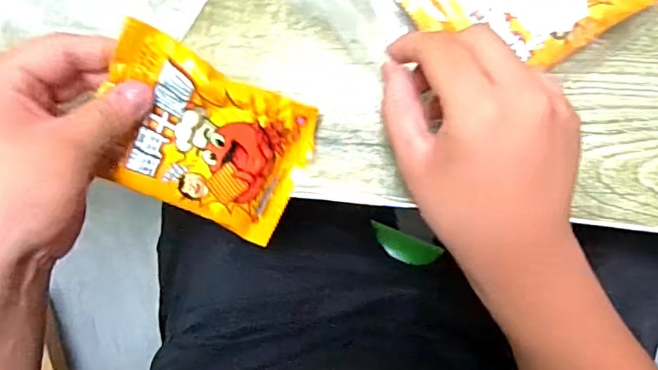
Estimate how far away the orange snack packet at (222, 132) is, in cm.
31.1
